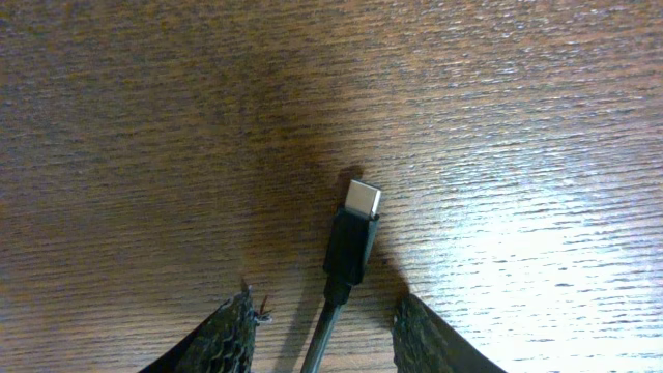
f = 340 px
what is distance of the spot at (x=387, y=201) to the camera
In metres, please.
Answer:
0.089 metres
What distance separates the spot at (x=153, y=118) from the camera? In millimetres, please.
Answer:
82 millimetres
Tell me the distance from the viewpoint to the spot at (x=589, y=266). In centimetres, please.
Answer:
9.5 centimetres
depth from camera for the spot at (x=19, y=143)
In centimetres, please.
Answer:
8.4 centimetres
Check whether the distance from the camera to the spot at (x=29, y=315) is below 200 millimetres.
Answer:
yes
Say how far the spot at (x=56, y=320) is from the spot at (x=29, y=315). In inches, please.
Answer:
0.3 inches
